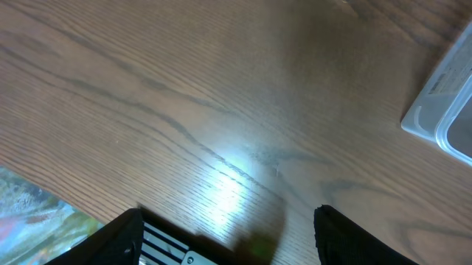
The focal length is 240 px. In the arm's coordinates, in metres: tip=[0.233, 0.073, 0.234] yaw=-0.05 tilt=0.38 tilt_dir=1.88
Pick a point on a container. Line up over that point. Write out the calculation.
Container: pixel (438, 117)
Where the gripper would land: (260, 139)
Gap right in the picture: about 0.172 m
Gap up in the picture: about 0.037 m
Picture right, in the arm's axes = (cos(yaw), sin(yaw)) = (cos(-0.05), sin(-0.05)) = (0.999, -0.050)
Picture up, in the arm's axes = (-sin(yaw), cos(yaw)) = (0.050, 0.999)
Move = gap right * picture right + gap up * picture up = 0.172 * (0.999, -0.050) + 0.037 * (0.050, 0.999) = (0.174, 0.028) m
New position = tip + move = (0.233, 0.073) + (0.174, 0.028) = (0.407, 0.101) m
Distance to move = sqrt(0.174^2 + 0.028^2) = 0.176 m
Lined up before the move (within 0.02 m)? 0.176 >= 0.02, so no
